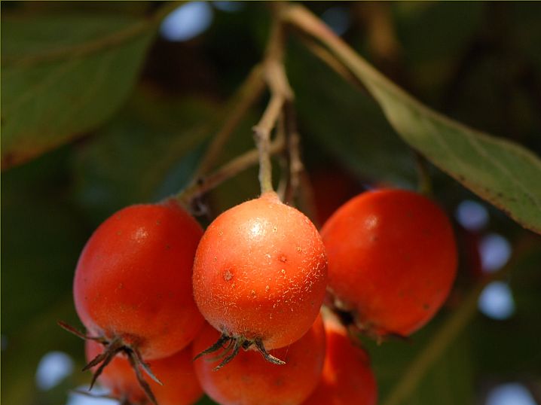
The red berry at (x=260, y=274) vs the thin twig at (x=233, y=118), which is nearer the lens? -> The red berry
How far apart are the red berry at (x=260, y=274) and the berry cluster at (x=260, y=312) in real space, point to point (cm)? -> Around 0.4 cm
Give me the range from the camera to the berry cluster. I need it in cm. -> Around 11.9 cm
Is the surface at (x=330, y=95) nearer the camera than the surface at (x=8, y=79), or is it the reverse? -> The surface at (x=8, y=79)
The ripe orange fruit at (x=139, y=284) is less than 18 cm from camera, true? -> Yes
